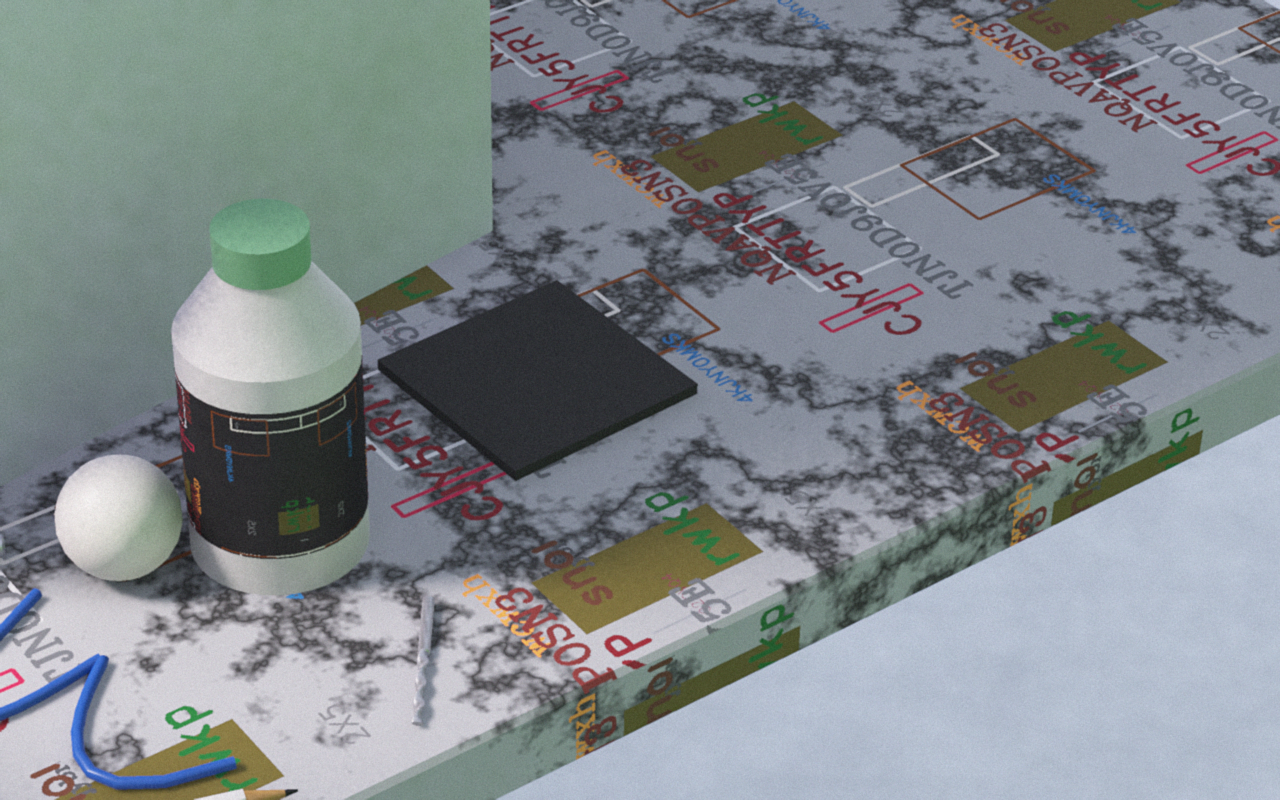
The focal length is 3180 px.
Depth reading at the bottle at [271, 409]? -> 964 millimeters
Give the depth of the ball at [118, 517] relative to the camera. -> 986 millimeters
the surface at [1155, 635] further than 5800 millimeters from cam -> nope
